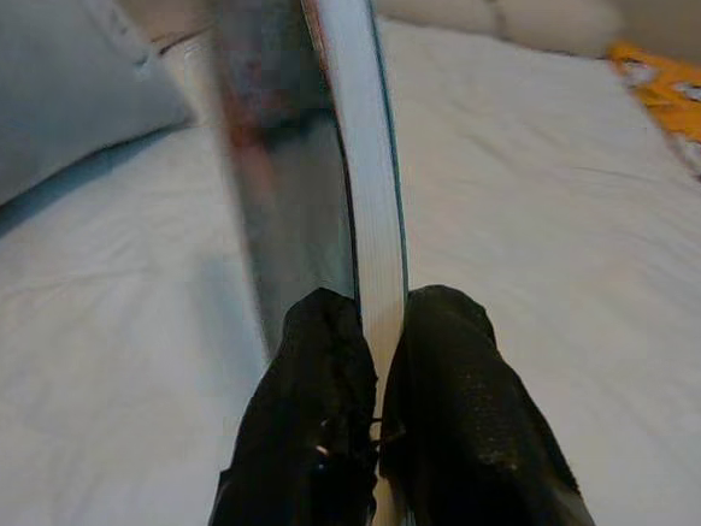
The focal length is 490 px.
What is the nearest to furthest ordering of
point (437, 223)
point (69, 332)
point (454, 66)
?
1. point (69, 332)
2. point (437, 223)
3. point (454, 66)

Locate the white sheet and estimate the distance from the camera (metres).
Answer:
[555,214], 0.525 metres

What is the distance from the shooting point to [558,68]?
3.049 feet

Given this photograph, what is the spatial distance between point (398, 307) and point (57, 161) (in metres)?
0.370

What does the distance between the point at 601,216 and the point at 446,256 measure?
223mm

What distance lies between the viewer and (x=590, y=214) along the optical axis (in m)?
0.539

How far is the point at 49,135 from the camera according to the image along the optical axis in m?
0.347

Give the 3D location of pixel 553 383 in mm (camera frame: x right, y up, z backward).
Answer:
(141, -84, -345)

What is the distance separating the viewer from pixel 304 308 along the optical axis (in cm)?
8.3

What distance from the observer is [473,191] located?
530 mm

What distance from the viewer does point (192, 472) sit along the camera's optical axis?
0.255 m

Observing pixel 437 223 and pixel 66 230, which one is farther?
pixel 437 223

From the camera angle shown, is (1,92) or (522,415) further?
(1,92)

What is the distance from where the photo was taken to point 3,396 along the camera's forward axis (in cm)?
26.7

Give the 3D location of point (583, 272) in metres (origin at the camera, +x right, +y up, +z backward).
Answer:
(0.212, -0.009, -0.453)

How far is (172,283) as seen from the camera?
1.132 ft

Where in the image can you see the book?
[339,178]

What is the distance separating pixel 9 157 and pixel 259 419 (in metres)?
0.346

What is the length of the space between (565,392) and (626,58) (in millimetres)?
947
